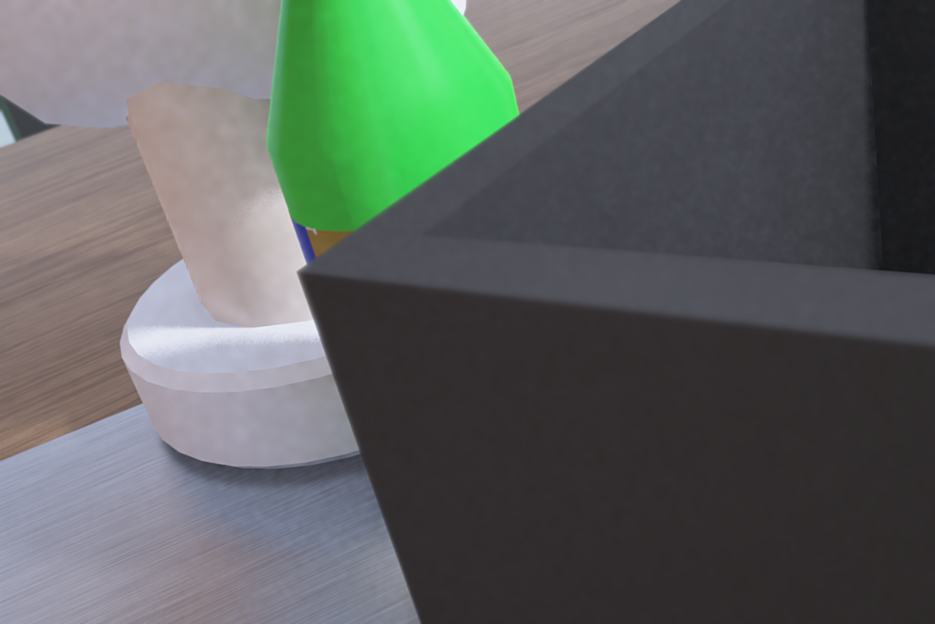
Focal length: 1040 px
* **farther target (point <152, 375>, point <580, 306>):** point <152, 375>
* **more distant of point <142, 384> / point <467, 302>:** point <142, 384>
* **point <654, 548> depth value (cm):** 12
